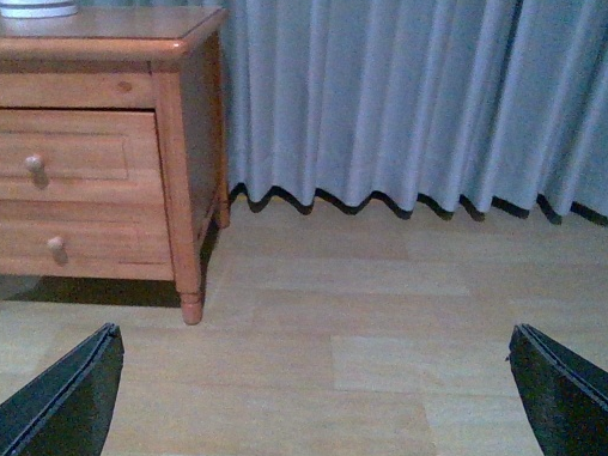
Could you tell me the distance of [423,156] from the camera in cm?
107.9

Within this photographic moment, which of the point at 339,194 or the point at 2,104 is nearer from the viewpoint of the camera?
the point at 2,104

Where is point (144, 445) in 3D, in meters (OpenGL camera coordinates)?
(-0.227, -0.310, -0.656)

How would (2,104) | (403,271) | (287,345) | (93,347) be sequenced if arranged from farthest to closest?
(403,271) → (287,345) → (2,104) → (93,347)

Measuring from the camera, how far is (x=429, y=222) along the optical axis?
125.1cm

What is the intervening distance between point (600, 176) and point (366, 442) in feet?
2.687

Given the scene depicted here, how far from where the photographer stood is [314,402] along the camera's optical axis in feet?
2.441

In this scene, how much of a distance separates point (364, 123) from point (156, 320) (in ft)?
1.946

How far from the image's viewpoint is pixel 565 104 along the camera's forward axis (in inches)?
41.07

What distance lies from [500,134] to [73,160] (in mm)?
843

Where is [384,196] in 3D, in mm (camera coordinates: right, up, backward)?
(213, 82, -1281)

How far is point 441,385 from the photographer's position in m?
0.793

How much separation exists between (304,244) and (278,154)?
0.733ft

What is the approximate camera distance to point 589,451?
8.2 cm

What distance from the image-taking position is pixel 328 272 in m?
1.054

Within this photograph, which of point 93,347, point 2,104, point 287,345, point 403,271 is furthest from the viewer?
point 403,271

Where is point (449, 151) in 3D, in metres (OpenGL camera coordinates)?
(0.324, 0.171, -1.091)

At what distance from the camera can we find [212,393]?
0.748 m

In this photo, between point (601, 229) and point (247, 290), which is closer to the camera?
point (247, 290)

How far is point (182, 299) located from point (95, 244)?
179 millimetres

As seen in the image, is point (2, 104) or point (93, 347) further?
point (2, 104)

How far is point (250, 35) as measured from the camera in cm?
94.4

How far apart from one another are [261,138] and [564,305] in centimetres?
72.2
